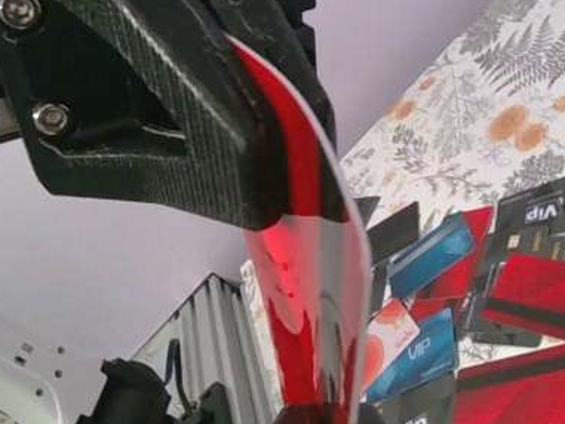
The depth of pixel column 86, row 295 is 82.7cm.
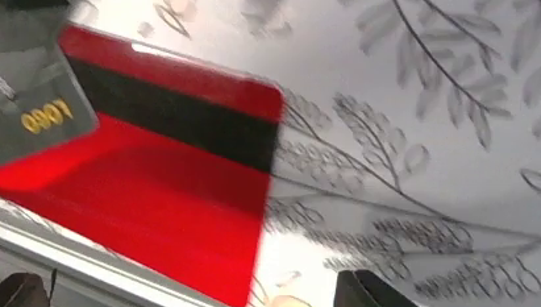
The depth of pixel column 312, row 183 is 10.4cm.
